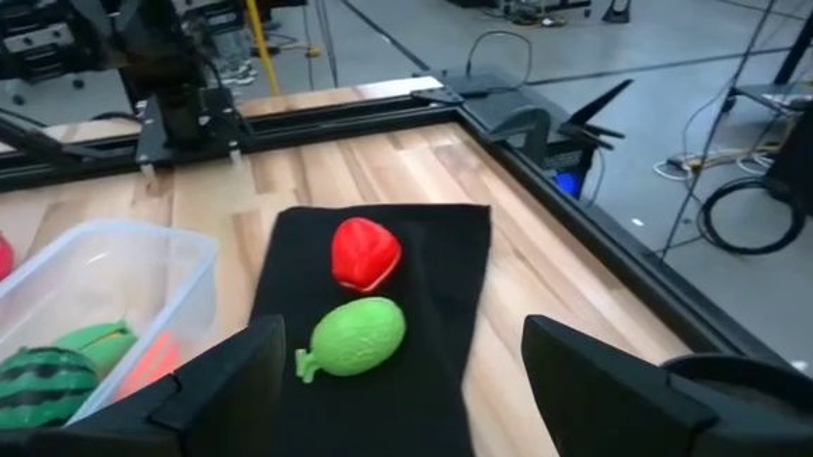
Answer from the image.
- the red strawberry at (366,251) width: 6 centimeters
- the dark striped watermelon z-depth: 24 centimeters
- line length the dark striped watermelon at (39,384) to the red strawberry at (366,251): 23 centimeters
